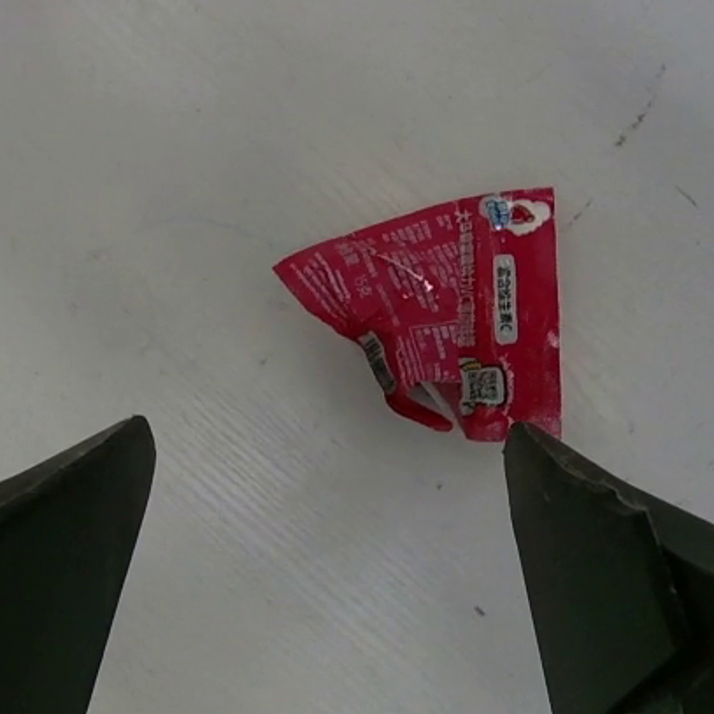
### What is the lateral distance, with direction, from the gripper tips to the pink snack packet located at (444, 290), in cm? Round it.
4 cm right

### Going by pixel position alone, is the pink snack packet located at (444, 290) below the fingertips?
no

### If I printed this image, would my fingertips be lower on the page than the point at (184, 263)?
yes

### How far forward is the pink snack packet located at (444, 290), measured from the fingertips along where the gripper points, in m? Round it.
0.09 m

